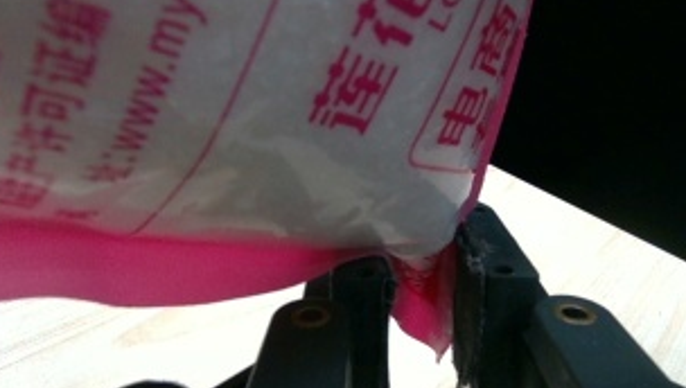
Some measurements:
Where along the depth axis is pixel column 517, row 350, counting from the camera? A rough figure will do. Don't use digits. Seventy-seven millimetres.
Calculate the distance from pixel column 190, row 314 to pixel column 517, row 350. A rough figure will do. Don't use digits. One hundred forty millimetres.
Next: pixel column 317, row 310 or pixel column 660, row 328, which is closer to the camera? Pixel column 317, row 310.
Can you tell how far pixel column 651, row 256 is from the camera? A rough figure will do. Don't use digits. Two hundred seventy-two millimetres.
What's the z-distance of pixel column 283, row 355 from the camera? A rough figure will do. Don't use digits. Sixty-three millimetres.
